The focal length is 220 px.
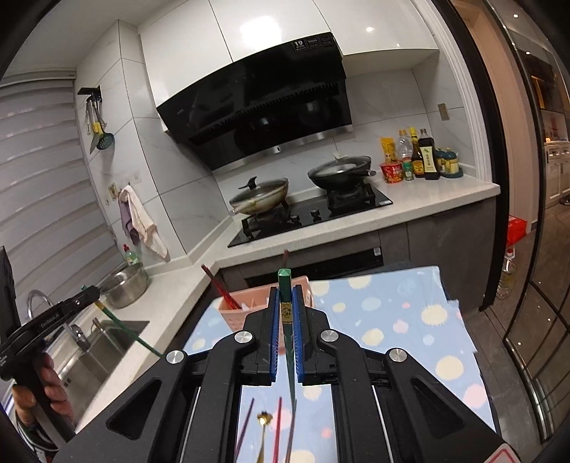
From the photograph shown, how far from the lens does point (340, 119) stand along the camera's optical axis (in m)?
1.04

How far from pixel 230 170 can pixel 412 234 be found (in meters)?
1.11

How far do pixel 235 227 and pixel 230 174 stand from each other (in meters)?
0.36

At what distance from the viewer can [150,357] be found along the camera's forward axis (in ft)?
1.48

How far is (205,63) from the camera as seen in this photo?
28.56 inches

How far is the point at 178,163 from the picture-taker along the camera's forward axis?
1.01m

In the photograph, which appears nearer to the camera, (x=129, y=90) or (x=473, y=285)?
(x=129, y=90)

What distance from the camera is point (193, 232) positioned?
1.02 meters

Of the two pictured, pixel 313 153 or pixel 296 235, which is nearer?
pixel 296 235

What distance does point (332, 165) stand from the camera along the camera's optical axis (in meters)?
0.97

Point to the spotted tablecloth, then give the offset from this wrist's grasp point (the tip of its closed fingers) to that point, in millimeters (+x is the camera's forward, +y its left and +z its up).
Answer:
(399, 313), offset (293, -248, -126)

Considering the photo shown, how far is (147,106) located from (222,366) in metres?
1.20

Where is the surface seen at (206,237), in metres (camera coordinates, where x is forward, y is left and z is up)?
(1.116, 0.422, 0.013)

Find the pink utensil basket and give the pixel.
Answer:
(235, 305)

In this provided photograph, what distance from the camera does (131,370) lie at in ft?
1.29

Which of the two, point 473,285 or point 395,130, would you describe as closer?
point 473,285

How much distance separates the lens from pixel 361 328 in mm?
429

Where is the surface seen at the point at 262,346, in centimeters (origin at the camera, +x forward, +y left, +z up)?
(7.8, 0.9, -4.1)

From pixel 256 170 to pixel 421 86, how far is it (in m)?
1.20
